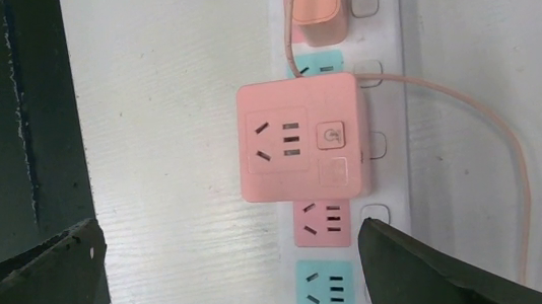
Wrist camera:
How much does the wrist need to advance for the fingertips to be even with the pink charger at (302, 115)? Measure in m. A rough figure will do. Roughly 0.07 metres.
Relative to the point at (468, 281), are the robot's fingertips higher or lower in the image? Higher.
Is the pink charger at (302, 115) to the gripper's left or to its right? Right.
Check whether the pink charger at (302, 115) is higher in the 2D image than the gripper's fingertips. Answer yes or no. Yes.
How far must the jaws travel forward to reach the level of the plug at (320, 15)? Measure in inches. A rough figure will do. Roughly 5 inches.
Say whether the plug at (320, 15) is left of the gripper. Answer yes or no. No.
